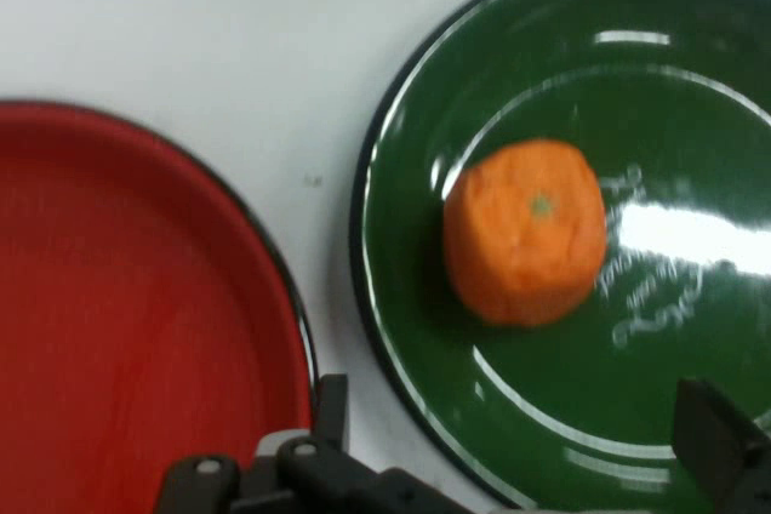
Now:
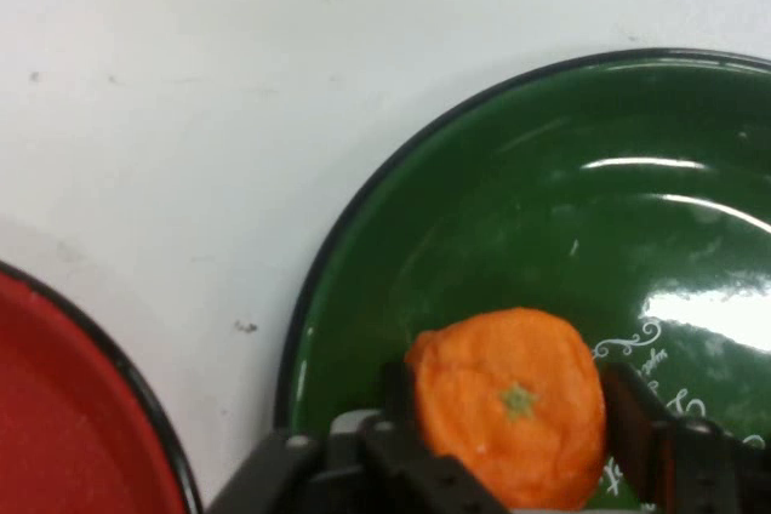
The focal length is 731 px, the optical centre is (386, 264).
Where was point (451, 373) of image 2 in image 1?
[491, 189]
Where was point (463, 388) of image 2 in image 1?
[500, 198]
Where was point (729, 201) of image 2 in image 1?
[695, 71]
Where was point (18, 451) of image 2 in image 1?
[138, 277]
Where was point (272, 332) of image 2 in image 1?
[332, 185]
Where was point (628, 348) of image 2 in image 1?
[616, 189]
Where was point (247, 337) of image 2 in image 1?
[315, 189]
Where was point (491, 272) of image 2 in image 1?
[508, 131]
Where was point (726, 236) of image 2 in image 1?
[693, 99]
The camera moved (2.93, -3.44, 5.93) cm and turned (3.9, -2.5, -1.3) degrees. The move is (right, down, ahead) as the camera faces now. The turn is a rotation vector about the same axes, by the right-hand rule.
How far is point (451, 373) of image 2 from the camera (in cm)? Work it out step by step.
In image 1: (491, 189)
Lens distortion: small
With the camera's turn undone = (491, 189) rotated by (-3.9, 2.5, 1.3) degrees = (524, 241)
Shift in y = 241 - 373 = -132 px
Pixels from centre = 241 - 264 = -23 px
Depth = (focal length · move down - pixels from centre · move ahead) / shift = (731 · (-3.44) - (-23) · 5.93) / (-132) = (-2514.64 - (-136.39)) / (-132) = -2378.25 / (-132) = 18.0 cm
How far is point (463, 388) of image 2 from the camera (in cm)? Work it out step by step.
In image 1: (500, 198)
Lens distortion: small
With the camera's turn undone = (500, 198) rotated by (-3.9, 2.5, 1.3) degrees = (533, 251)
Shift in y = 251 - 388 = -137 px
Pixels from centre = 251 - 264 = -13 px
Depth = (focal length · move down - pixels from centre · move ahead) / shift = (731 · (-3.44) - (-13) · 5.93) / (-137) = (-2514.64 - (-77.09)) / (-137) = -2437.55 / (-137) = 17.8 cm
